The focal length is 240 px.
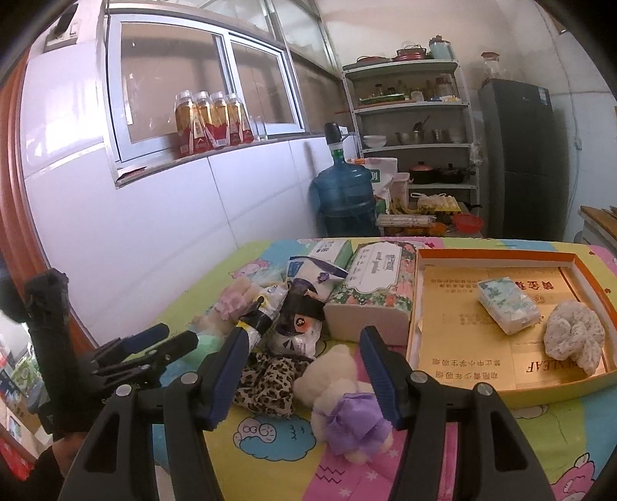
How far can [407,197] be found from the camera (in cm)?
133.2

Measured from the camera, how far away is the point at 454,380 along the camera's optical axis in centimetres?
16.1

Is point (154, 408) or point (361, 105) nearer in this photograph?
point (154, 408)

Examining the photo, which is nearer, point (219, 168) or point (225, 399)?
point (225, 399)

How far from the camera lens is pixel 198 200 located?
0.505 m

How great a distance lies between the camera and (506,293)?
191 millimetres

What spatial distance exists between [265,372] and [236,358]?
130 millimetres

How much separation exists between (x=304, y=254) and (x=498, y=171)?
6.319 feet

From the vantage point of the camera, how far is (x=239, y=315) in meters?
0.266

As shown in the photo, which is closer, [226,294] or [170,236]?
[226,294]

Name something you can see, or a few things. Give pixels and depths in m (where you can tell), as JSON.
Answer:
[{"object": "leopard cloth", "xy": [270, 380], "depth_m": 0.188}, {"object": "dark fridge", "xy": [521, 154]}, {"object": "orange tray", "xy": [498, 254], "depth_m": 0.257}, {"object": "white scrunchie", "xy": [577, 341]}, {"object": "floral tissue box", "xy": [374, 289], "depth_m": 0.220}, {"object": "tissue pack", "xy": [507, 305], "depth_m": 0.177}]

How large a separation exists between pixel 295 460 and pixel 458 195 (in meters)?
2.141

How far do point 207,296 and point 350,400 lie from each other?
0.347 metres

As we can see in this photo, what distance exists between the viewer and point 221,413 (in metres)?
0.068

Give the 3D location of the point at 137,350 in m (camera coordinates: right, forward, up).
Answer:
(-0.183, 0.199, -0.088)

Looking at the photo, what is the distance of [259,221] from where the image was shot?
712mm

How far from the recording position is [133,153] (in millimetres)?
393

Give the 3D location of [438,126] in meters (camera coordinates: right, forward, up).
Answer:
(1.172, 1.564, 1.263)
